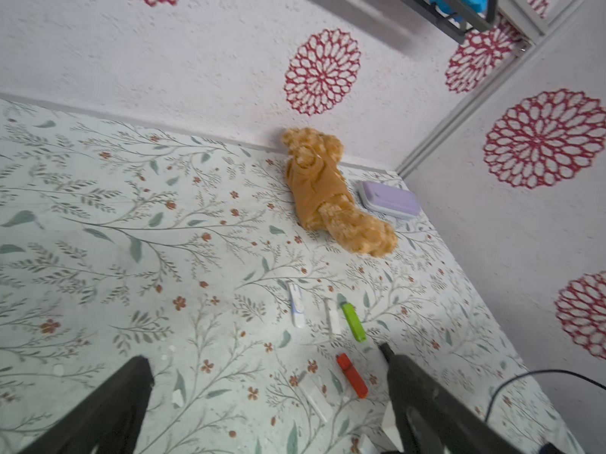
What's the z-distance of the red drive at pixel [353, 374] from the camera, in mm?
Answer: ~389 mm
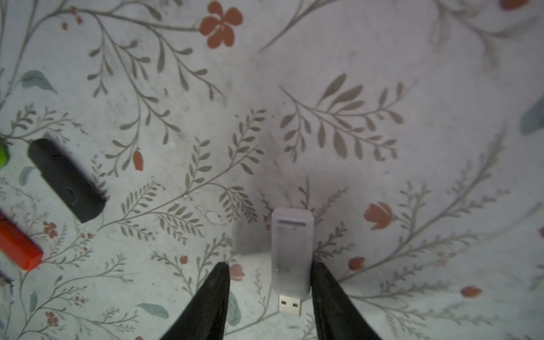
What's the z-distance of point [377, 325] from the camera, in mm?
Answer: ~96 mm
